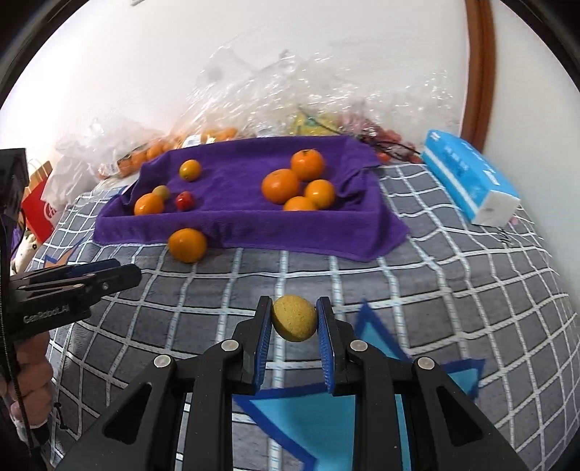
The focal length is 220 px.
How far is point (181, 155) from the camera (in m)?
0.339
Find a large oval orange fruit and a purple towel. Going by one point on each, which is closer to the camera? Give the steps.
Large oval orange fruit: at (307, 162), depth ≈ 25.7 cm
Purple towel: at (359, 229), depth ≈ 17.8 cm
Compare the depths: 17.8 < 25.7
Answer: purple towel
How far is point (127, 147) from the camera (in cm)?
32.7
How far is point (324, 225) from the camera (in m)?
0.181
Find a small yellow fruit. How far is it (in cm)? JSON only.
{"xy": [294, 319], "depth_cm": 10.1}
